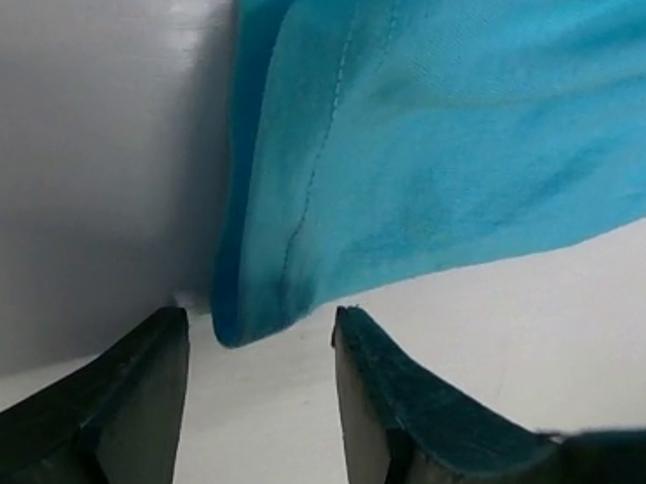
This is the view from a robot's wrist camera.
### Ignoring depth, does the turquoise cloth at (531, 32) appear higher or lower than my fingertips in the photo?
higher

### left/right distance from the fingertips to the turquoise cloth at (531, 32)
right 5.6 centimeters

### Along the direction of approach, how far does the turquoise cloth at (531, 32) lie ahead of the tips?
3.9 centimeters

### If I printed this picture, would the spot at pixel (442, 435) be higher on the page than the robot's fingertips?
no

